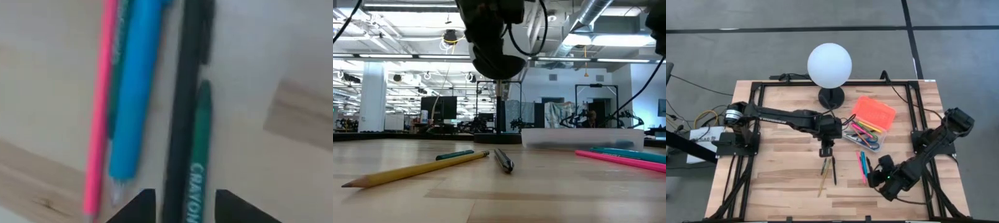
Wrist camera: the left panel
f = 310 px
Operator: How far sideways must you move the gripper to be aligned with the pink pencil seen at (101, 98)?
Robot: left by 0.037 meters
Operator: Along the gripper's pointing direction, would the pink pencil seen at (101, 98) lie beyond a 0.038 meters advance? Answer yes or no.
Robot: yes
